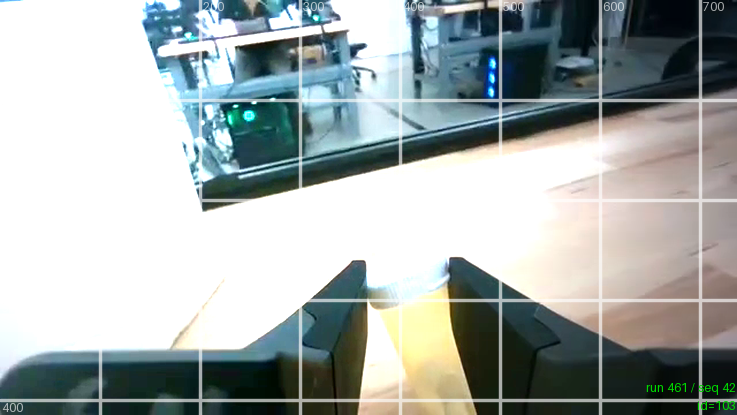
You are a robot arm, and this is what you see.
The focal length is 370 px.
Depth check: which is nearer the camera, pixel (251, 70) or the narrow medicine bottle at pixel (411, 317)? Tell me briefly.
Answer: The narrow medicine bottle at pixel (411, 317).
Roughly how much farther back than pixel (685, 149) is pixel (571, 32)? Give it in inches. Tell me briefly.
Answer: By about 152.3 in.
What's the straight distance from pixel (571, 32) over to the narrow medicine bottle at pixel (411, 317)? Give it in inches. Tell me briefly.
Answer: roughly 199.5 in
